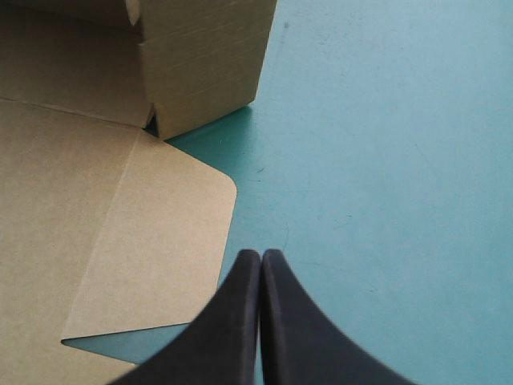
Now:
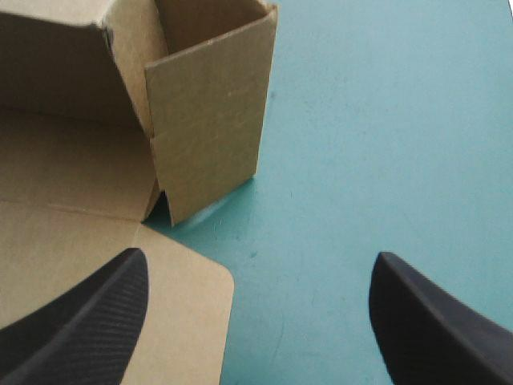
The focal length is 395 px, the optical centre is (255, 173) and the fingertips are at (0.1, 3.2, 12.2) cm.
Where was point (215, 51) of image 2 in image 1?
out of view
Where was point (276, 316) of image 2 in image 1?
[280, 227]
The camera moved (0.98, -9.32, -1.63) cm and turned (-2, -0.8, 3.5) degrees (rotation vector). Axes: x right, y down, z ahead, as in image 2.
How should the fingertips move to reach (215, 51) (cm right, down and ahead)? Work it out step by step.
In image 1: out of view, so can't triangulate
Estimated depth ≈ 23.5 cm
Right of the camera = (x - centre x) × depth / focal length = (215 - 255) × 23.5 / 395 = -2.4 cm
Down from the camera = (y - centre y) × depth / focal length = (51 - 173) × 23.5 / 395 = -7.3 cm
From the fingertips = (right, down, depth) - fingertips = (-2.4, -7.3, 23.5) - (0.1, 3.2, 12.2) = (-2.5, -10.5, 11.3) cm
Would closing now pinch that exact spot? no
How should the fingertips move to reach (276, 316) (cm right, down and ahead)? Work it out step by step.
In image 1: (280, 227)
Lens distortion: small
Without the rotation = (280, 227) rotated by (2, 0.8, -3.5) degrees = (288, 211)
Shift in y = 211 - 316 = -105 px
Pixels from centre = 211 - 173 = 38 px
Depth = (focal length × move down - pixels from centre × move ahead) / shift = (395 × (-9.32) - 38 × (-1.63)) / (-105) = (-3681.4 - (-61.94)) / (-105) = -3619.46 / (-105) = 34.5 cm
Right of the camera = (x - centre x) × depth / focal length = (276 - 255) × 34.5 / 395 = 1.8 cm
Down from the camera = (y - centre y) × depth / focal length = (316 - 173) × 34.5 / 395 = 12.5 cm
From the fingertips = (right, down, depth) - fingertips = (1.8, 12.5, 34.5) - (0.1, 3.2, 12.2) = (1.7, 9.3, 22.3) cm
Would closing now pinch that exact spot? no
